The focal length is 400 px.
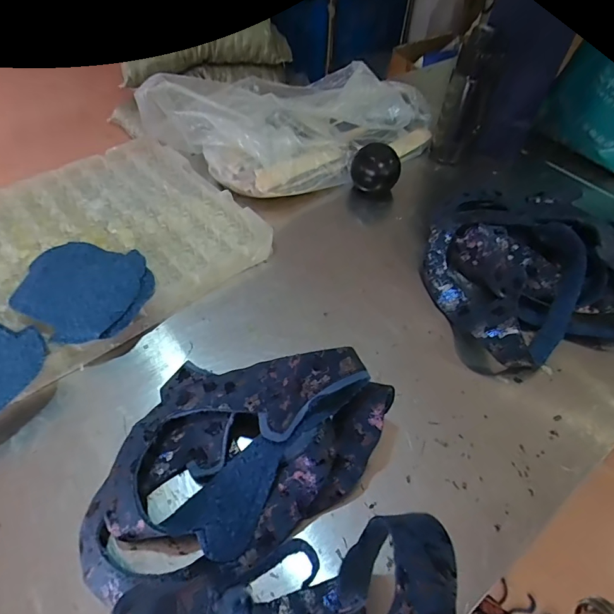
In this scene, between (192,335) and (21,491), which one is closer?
(21,491)

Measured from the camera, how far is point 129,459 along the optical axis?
38.0 centimetres

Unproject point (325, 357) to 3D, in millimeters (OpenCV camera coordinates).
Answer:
(17, 47, 376)

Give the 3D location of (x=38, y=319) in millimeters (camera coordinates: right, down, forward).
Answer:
(-317, 15, 477)

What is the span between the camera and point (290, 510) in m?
0.36

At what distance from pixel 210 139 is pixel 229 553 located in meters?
0.61

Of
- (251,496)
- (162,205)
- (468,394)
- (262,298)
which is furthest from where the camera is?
(162,205)

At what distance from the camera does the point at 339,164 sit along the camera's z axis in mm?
723

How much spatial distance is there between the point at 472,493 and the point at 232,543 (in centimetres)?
23.4

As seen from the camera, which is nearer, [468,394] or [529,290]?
[468,394]

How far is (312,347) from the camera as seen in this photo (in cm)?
50.1

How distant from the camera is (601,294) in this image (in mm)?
547

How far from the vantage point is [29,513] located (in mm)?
377

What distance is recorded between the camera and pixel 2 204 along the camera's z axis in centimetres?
63.2

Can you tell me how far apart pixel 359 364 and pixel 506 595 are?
108.9cm

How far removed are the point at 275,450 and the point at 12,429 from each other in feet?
0.96

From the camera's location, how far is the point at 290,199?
2.273 feet

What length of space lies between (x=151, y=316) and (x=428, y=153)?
24.22 inches

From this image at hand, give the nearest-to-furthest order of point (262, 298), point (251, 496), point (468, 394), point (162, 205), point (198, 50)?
point (251, 496), point (468, 394), point (262, 298), point (162, 205), point (198, 50)

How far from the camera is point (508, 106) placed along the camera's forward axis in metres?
0.74

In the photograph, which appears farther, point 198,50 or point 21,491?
point 198,50

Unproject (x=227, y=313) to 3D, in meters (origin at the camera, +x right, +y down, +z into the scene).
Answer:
(-0.104, 0.008, 0.529)

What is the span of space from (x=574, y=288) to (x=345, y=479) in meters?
0.40
